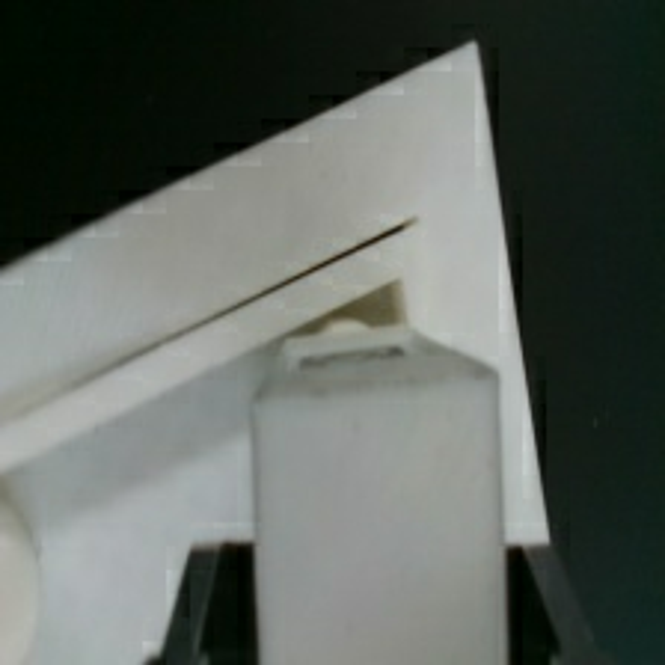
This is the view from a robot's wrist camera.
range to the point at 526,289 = 14.6 centimetres.
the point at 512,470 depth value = 12.0 centimetres.
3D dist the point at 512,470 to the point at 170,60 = 11.8 centimetres.
